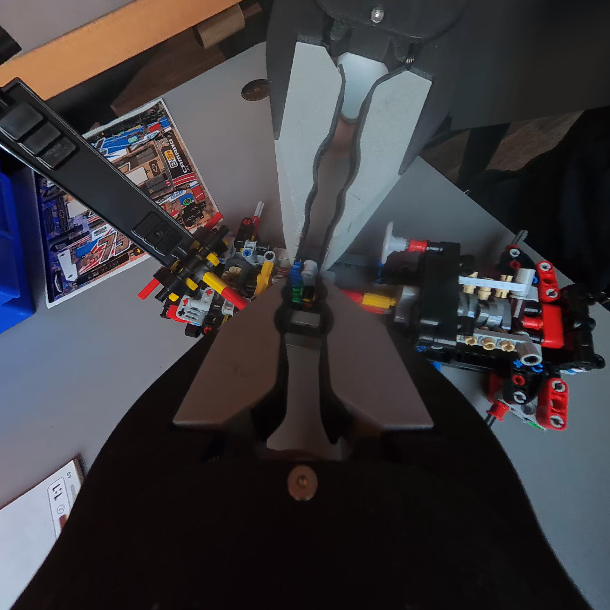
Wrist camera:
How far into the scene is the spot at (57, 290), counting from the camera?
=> 0.216 m
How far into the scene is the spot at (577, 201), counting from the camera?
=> 0.193 m
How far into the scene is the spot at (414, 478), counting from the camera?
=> 0.051 m
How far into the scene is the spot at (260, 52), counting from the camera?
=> 0.299 m
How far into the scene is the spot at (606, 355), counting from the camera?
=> 0.146 m
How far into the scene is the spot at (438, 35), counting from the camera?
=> 0.111 m
